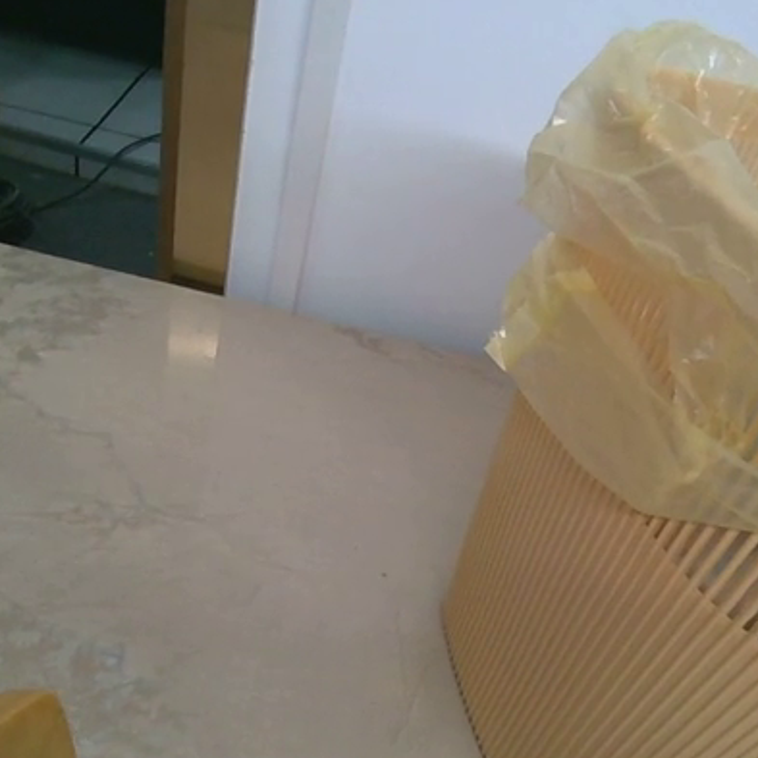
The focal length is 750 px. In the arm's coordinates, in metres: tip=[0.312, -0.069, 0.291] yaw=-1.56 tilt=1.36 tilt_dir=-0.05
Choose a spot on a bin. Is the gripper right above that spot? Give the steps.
Bin: pixel (633, 699)
Spot straight below the gripper: below the image
Offset right in the image ~ 0.114 m
Offset up in the image ~ 0.104 m
Image right, in the arm's axes = (cos(yaw), sin(yaw)) = (cos(-1.56), sin(-1.56)) = (0.011, -1.000)
Image up, in the arm's axes = (-sin(yaw), cos(yaw)) = (1.000, 0.011)
Move = offset right * image right + offset up * image up = 0.114 * (0.011, -1.000) + 0.104 * (1.000, 0.011) = (0.105, -0.113) m
New position = tip + move = (0.312, -0.069) + (0.105, -0.113) = (0.417, -0.182) m
Length of the move = sqrt(0.105**2 + (-0.113)**2) = 0.154 m
Lined up (within 0.02 m)? 0.154 >= 0.02, so no
